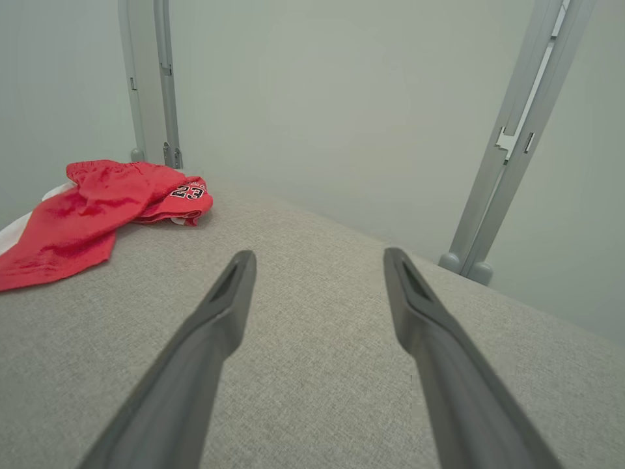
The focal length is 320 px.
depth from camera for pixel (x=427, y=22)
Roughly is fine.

564mm.

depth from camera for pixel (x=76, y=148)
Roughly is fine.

899mm.

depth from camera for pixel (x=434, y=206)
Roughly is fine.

675mm.

